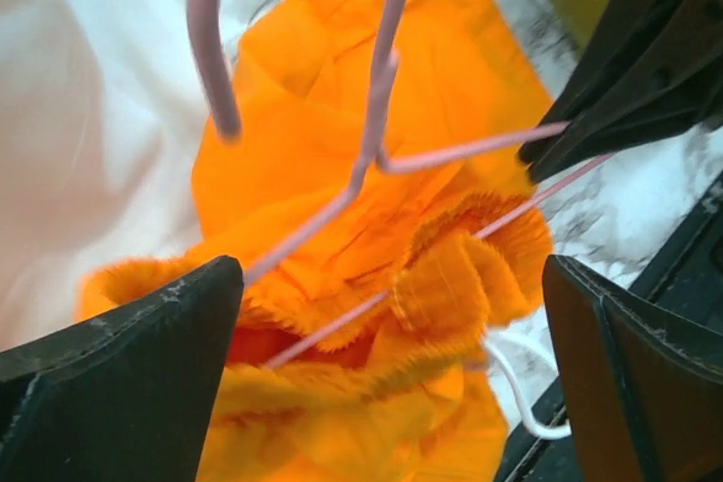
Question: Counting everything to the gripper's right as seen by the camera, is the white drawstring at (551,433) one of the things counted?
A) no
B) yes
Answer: B) yes

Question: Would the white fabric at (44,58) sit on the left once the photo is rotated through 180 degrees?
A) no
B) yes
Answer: A) no

